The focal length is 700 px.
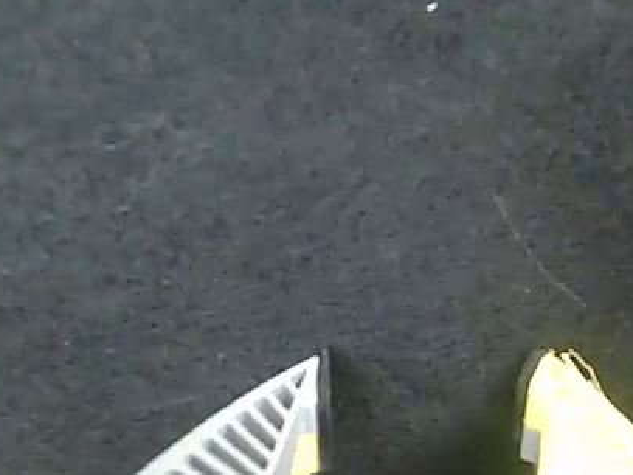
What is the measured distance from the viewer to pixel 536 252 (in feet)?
0.43

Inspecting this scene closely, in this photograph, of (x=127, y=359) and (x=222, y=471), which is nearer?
(x=222, y=471)

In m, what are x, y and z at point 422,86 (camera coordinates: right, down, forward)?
(0.019, -0.027, 0.126)

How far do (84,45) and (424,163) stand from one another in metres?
0.07

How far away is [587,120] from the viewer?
0.12m

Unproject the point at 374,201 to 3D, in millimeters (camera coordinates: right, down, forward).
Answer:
(11, -7, 133)

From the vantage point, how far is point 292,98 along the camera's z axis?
13.0 centimetres

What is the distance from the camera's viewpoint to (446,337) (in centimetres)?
13.9

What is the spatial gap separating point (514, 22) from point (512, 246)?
4.0 cm

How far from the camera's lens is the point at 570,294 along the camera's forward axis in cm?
13.4

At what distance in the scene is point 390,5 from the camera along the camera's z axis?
0.12 meters

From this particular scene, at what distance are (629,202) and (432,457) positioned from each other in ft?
0.22

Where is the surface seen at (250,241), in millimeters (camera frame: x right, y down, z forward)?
(-13, 1, 138)

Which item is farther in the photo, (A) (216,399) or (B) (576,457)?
(A) (216,399)

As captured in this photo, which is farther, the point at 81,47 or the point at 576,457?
the point at 81,47

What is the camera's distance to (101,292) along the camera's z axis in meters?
0.14

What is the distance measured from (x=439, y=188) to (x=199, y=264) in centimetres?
4.9

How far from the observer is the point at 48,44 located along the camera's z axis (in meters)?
0.13

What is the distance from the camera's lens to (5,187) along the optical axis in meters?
0.14

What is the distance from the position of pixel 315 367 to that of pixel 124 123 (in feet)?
0.19

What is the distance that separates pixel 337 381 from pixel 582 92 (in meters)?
0.07
